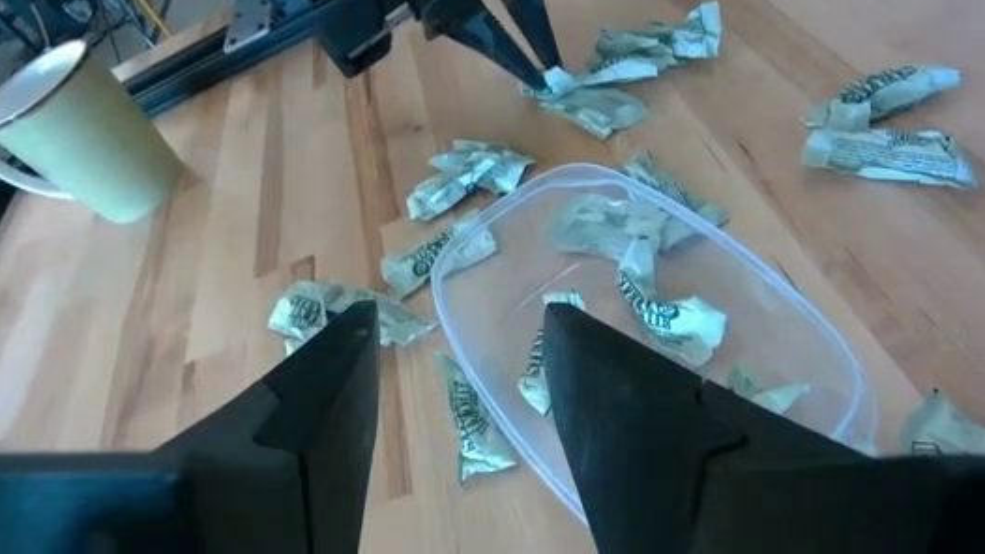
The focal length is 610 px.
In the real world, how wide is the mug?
0.133 metres
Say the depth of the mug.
0.410 metres
